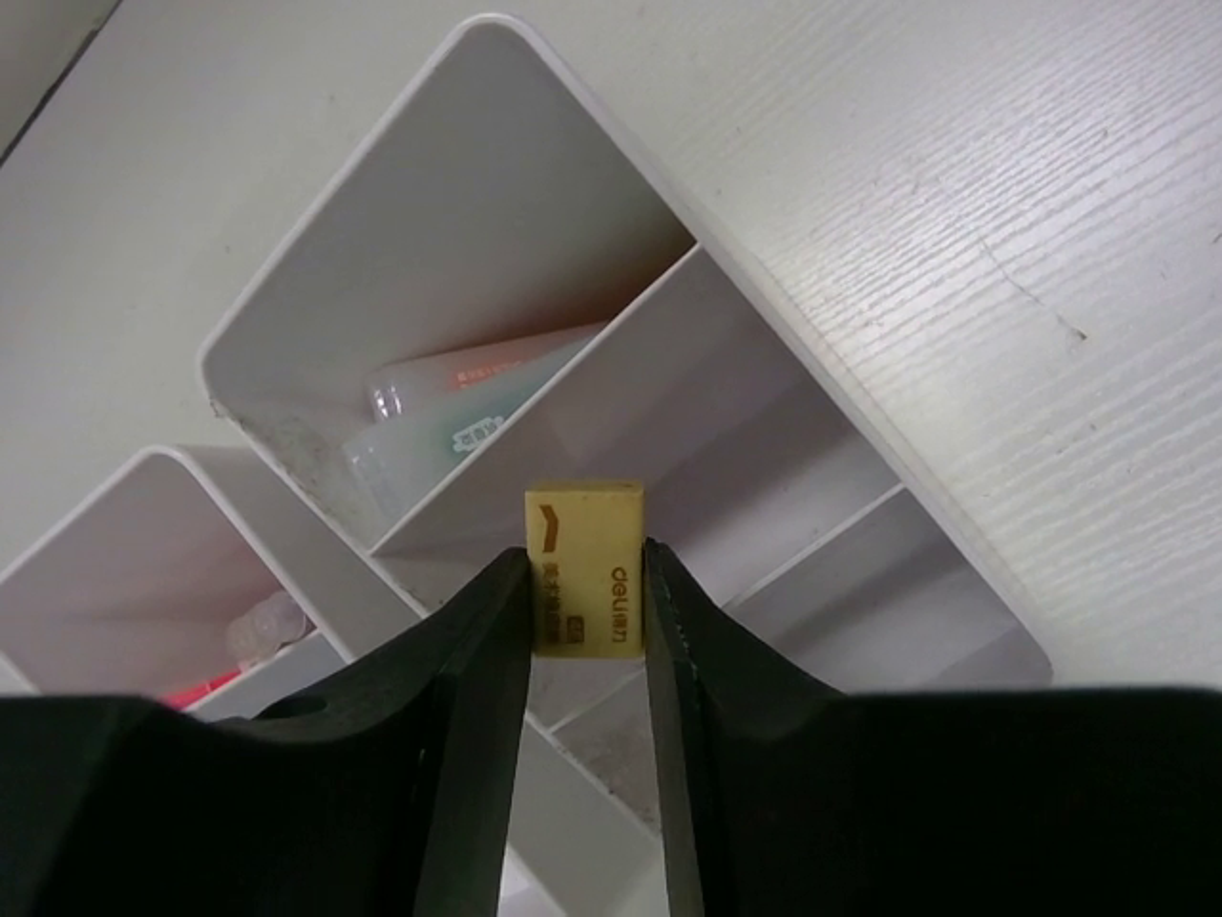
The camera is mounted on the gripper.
How wide is the small yellow eraser located at (583, 524), for grasping purposes? Answer: ~1.9 centimetres
What distance is the white divided container located at (499, 211) from the camera at? Answer: ~15.3 centimetres
Tell me how far into the scene the small yellow eraser located at (583, 524) sits, measured from the camera. Answer: ~13.2 centimetres
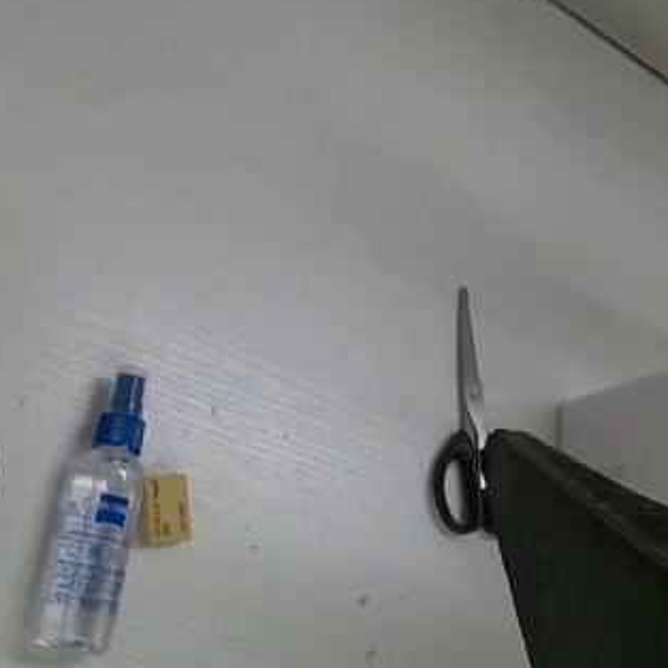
How wide is the bottle located at (75, 609), for grasping purposes? Answer: ~3.5 centimetres
What distance is the small tan eraser located at (165, 509) from the camera at? Answer: ~39.8 centimetres
Tell me how far into the scene the bottle located at (75, 609) sits, measured from the camera. Answer: ~35.4 centimetres
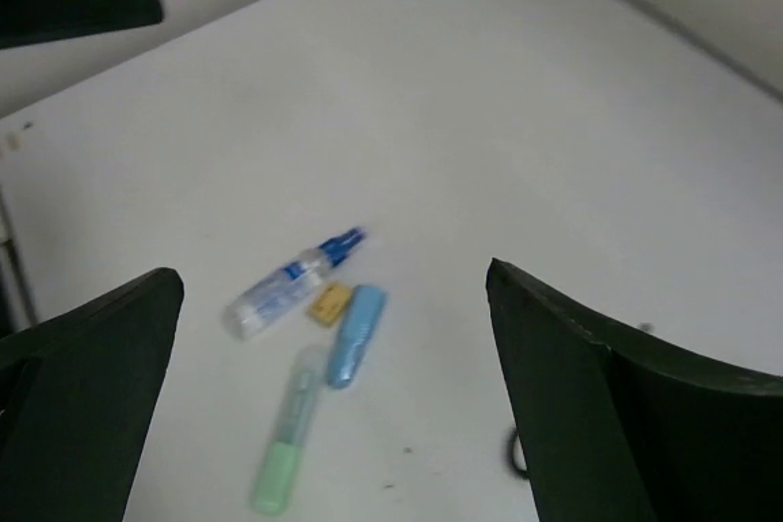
What distance is the bottle located at (275, 294) from the camera at? Answer: ~42.4 centimetres
Tell me how far into the scene the green marker located at (272, 491) sits, measured from the camera. Answer: ~36.3 centimetres
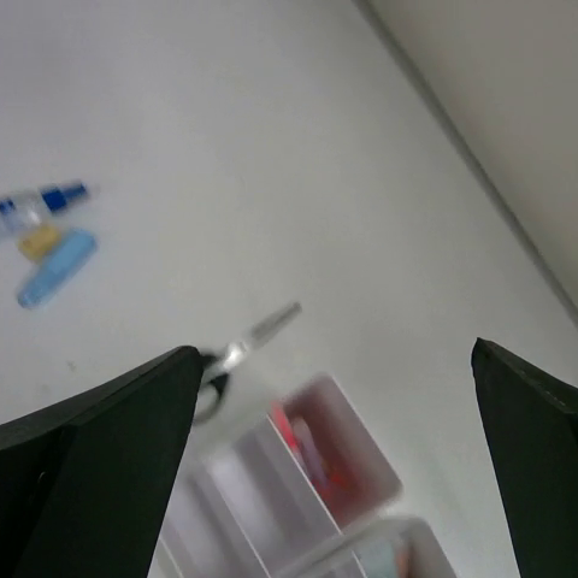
What distance is the blue marker located at (76, 247) from the camera at? Answer: ~44.1 centimetres
